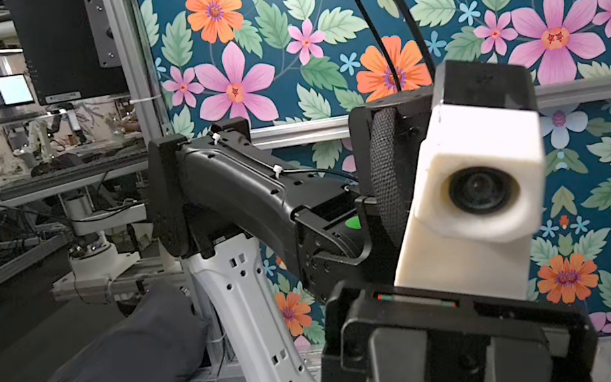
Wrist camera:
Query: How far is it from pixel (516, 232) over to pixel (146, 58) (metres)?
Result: approximately 0.696 m
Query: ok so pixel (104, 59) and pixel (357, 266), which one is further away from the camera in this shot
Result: pixel (104, 59)
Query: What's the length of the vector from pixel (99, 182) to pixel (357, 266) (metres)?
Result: approximately 0.715 m
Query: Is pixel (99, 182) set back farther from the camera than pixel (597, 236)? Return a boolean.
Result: true
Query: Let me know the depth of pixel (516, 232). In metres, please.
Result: approximately 0.139 m
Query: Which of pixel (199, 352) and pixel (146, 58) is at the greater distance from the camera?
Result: pixel (199, 352)
